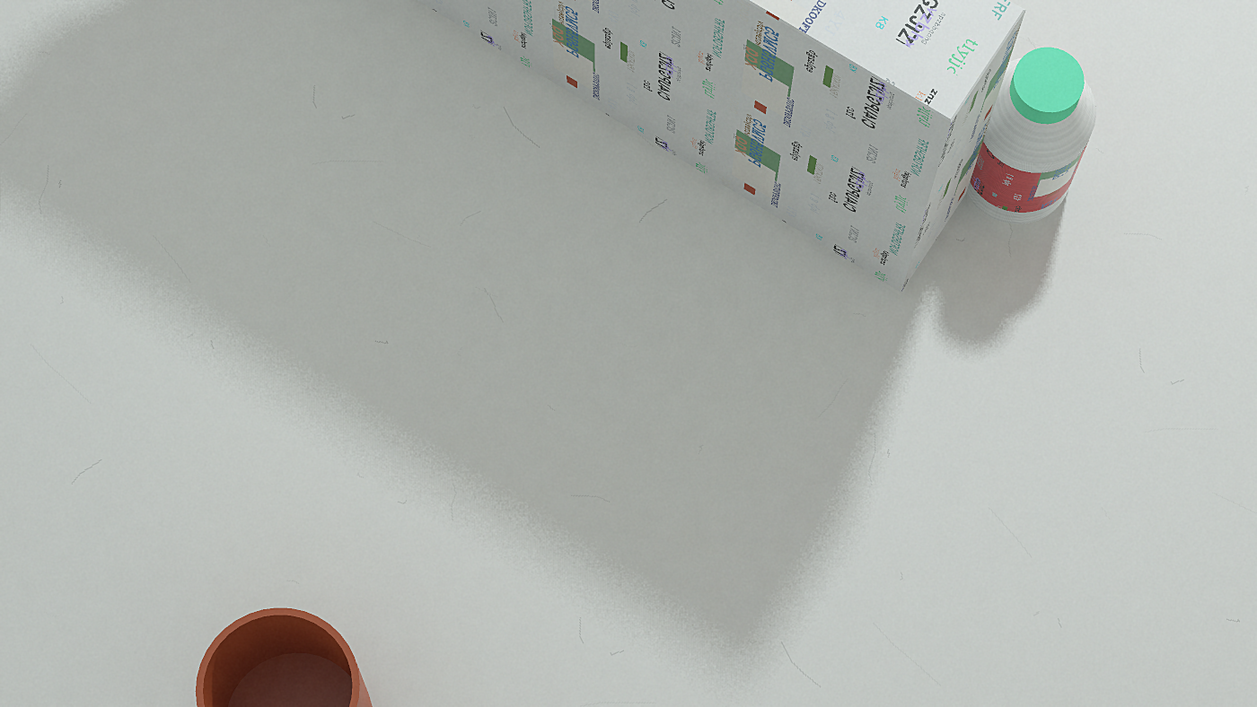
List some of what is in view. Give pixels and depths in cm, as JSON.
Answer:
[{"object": "bottle", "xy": [1033, 137], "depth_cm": 126.9}]

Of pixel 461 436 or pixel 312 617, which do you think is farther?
pixel 461 436

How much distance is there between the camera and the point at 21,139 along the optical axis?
1358mm

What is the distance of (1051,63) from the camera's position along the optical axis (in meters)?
1.256

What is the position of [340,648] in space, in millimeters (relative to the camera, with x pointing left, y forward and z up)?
(118, 1212, -121)

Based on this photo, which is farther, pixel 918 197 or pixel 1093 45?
pixel 1093 45

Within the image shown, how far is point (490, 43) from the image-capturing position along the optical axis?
1.372 metres

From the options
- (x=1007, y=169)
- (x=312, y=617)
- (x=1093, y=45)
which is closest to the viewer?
(x=312, y=617)

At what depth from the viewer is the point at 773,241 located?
134.5 centimetres

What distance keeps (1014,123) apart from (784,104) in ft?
0.356

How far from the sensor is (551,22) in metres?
1.304

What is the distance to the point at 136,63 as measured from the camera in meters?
1.370

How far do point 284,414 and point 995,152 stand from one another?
1.097 ft

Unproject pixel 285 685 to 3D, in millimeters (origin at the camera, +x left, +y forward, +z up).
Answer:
(148, 1277, -143)

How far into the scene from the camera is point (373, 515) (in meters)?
1.304

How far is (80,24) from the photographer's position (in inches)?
54.15

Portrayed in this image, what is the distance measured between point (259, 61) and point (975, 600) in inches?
16.18

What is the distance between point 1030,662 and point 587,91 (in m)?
0.326
